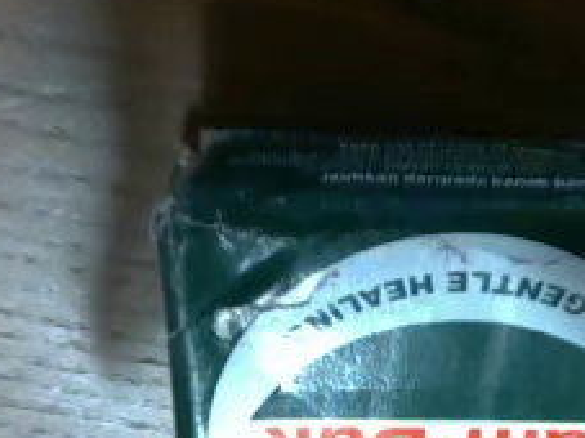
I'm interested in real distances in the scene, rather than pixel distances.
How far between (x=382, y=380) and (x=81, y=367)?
0.170 feet

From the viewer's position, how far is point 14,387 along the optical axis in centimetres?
12.4

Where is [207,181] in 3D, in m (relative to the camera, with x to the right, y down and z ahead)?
(-0.009, -0.004, 0.089)

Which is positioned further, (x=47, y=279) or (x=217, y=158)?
(x=47, y=279)

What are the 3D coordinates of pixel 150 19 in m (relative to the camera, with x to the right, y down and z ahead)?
(-0.017, -0.024, 0.104)

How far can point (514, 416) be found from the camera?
0.295 feet

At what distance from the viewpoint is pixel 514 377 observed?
0.088m

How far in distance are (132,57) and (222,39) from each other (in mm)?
11

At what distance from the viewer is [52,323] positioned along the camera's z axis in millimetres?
120

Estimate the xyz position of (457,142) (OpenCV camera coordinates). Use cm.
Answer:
(1.9, -0.9, 9.7)

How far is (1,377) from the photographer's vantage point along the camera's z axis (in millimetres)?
124

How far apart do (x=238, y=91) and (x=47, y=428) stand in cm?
5.9

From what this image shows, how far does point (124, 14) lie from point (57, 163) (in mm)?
21

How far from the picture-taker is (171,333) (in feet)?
0.296

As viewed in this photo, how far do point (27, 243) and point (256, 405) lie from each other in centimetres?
4.3

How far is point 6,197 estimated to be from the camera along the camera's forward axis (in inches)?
4.49

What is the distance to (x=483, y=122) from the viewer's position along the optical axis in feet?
0.344

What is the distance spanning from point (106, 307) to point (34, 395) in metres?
0.019

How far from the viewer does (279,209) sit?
86mm
